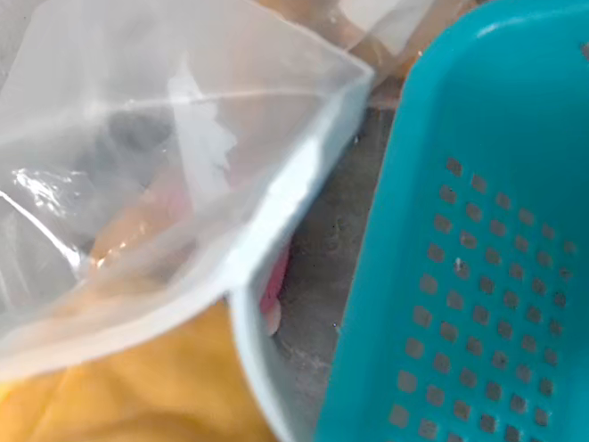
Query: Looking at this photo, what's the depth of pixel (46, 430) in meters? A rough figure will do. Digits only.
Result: 0.07
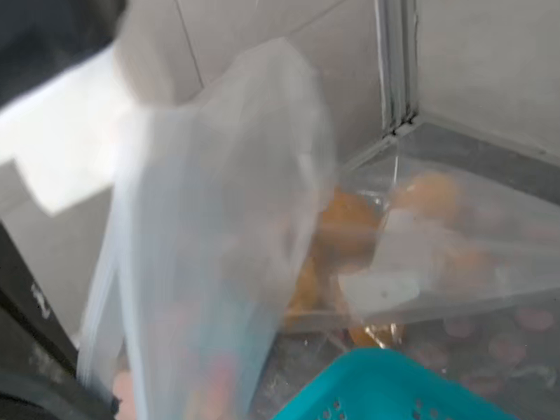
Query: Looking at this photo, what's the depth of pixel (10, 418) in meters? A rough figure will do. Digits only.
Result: 0.12
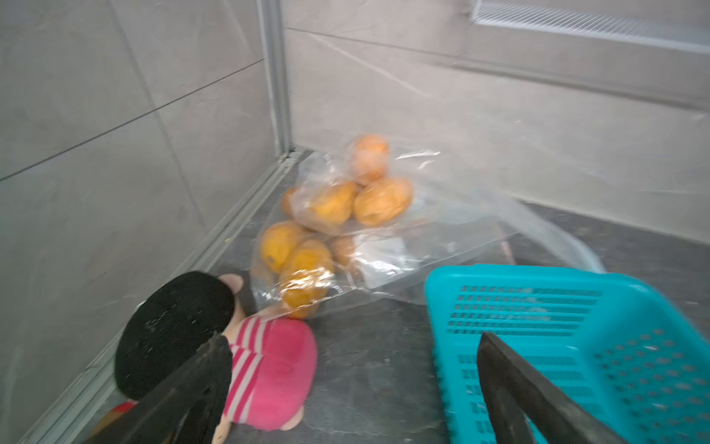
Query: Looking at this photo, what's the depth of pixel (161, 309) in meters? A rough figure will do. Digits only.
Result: 0.23
